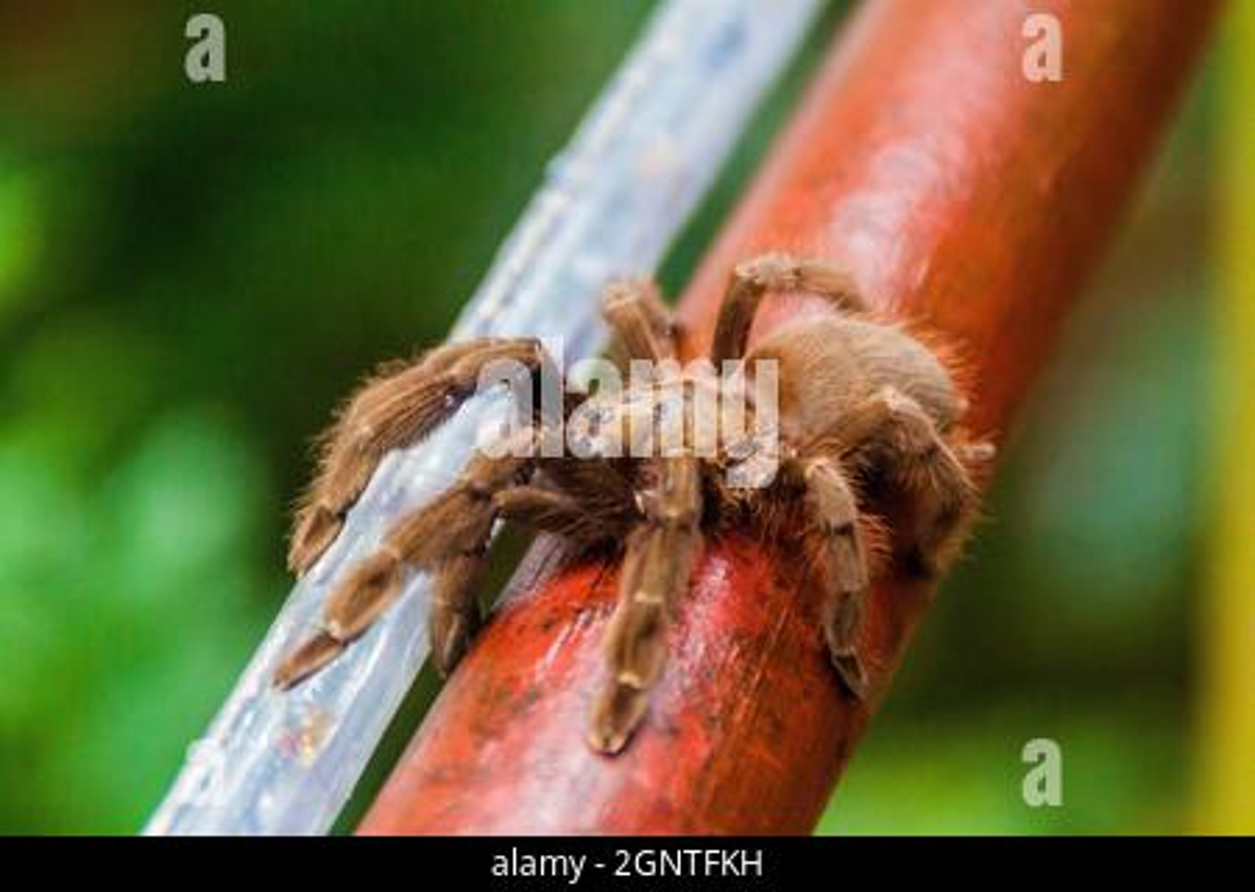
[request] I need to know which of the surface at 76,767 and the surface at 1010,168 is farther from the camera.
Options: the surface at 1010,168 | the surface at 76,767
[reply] the surface at 76,767
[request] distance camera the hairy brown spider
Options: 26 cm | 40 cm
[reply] 40 cm
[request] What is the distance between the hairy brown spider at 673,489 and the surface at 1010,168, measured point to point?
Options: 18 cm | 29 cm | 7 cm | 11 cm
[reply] 7 cm
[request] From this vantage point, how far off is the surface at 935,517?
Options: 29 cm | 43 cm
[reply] 43 cm
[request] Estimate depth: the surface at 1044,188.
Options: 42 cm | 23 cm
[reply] 42 cm
